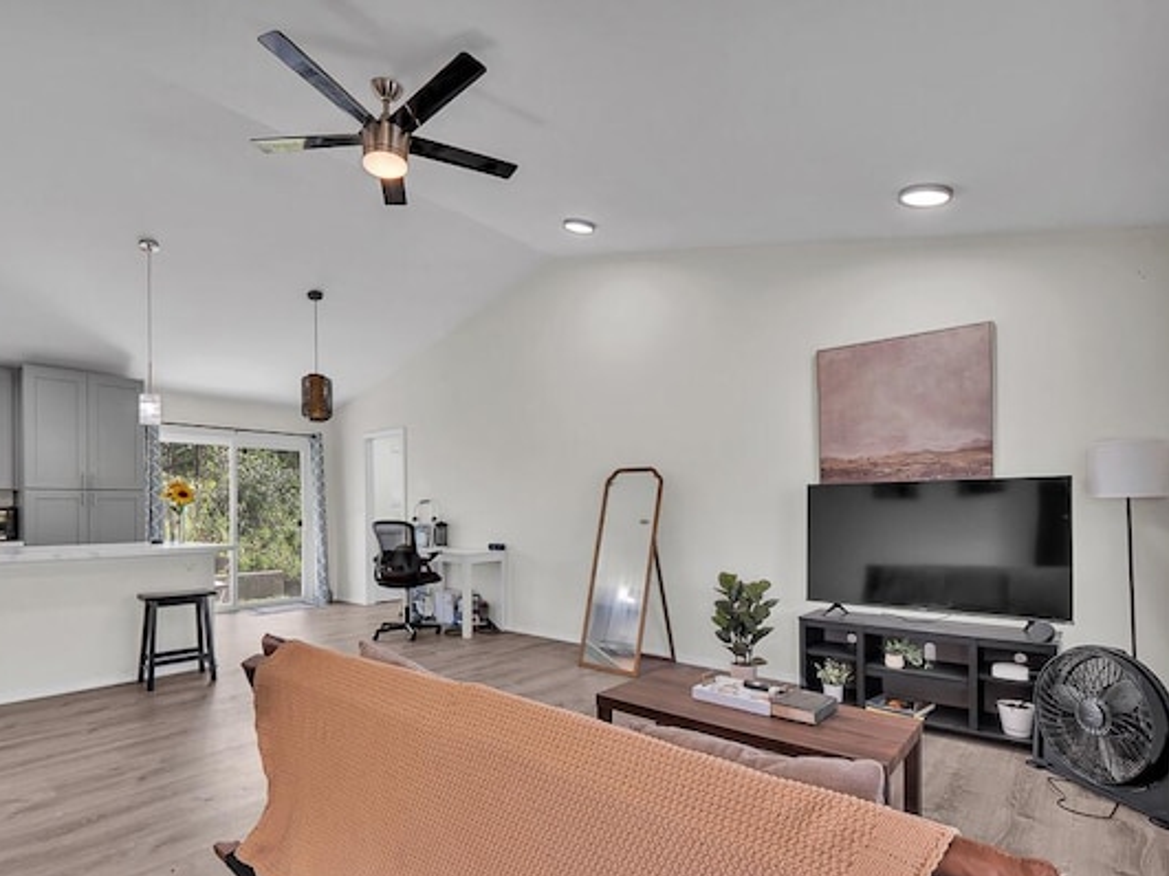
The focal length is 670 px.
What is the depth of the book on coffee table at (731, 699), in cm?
254.1
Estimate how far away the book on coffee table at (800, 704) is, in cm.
240.6
